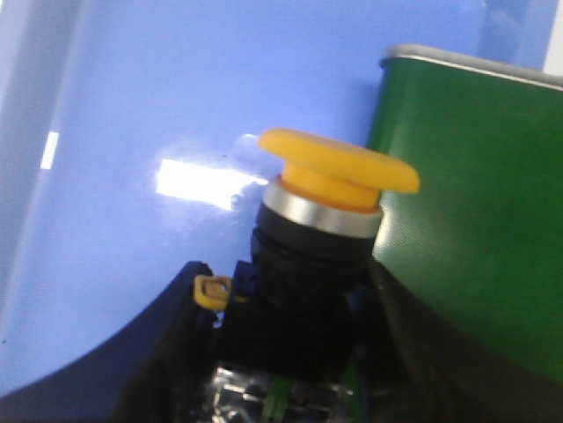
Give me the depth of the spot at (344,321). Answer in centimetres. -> Approximately 10.5cm
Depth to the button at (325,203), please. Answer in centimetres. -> Approximately 9.9cm
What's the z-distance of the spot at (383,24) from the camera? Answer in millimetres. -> Approximately 238mm
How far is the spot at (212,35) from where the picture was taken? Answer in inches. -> Approximately 9.4in
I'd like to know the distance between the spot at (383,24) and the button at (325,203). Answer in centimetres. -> Approximately 17.4cm
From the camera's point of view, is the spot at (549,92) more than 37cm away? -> No
